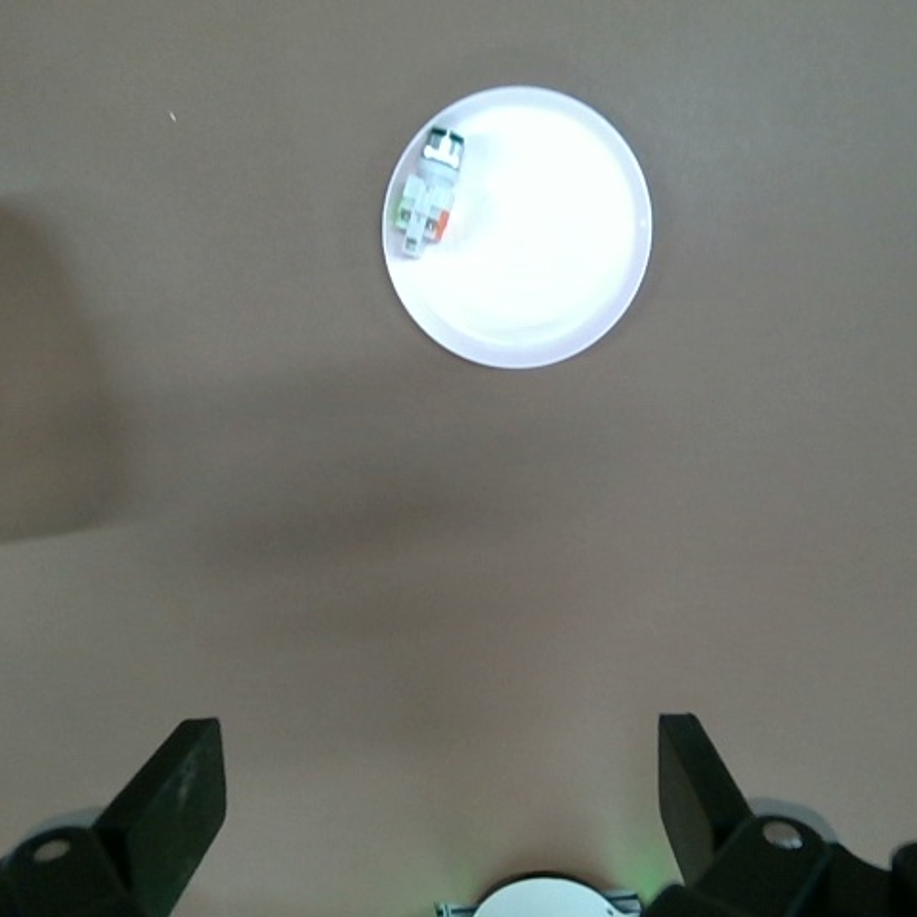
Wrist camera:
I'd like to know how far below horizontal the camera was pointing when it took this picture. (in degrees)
74°.
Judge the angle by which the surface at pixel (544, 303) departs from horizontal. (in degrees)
2°.
